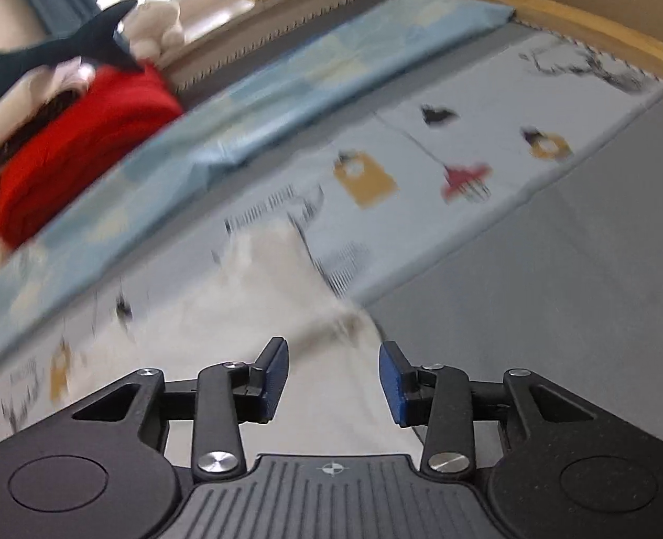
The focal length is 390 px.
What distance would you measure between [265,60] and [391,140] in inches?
26.41

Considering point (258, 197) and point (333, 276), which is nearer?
point (333, 276)

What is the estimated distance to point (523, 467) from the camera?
54 millimetres

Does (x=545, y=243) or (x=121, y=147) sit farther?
(x=121, y=147)

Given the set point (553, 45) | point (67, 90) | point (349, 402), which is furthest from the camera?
point (67, 90)

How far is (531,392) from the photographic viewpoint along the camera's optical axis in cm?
8.1

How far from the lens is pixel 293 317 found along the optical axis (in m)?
0.44

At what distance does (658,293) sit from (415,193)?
1.036 ft

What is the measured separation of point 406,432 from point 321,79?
0.70 metres

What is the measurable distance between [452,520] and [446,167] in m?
0.50

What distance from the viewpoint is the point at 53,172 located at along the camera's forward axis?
2.398ft

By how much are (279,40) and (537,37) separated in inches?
32.28

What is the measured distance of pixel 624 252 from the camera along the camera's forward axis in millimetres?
323

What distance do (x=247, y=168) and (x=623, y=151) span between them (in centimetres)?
60.7

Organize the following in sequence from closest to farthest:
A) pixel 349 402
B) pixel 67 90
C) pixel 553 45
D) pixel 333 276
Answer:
pixel 349 402 → pixel 333 276 → pixel 553 45 → pixel 67 90

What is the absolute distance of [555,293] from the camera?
1.101 ft

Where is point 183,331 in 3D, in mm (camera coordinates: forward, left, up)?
(499, 198, -83)

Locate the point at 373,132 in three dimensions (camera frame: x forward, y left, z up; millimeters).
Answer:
(603, -67, 219)

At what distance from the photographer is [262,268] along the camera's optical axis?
510 mm

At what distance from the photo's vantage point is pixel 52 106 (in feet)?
2.43

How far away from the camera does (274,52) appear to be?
1036 millimetres

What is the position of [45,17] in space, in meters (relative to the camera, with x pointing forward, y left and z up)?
(1.174, 1.340, 1.158)

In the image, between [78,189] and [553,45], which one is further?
[78,189]
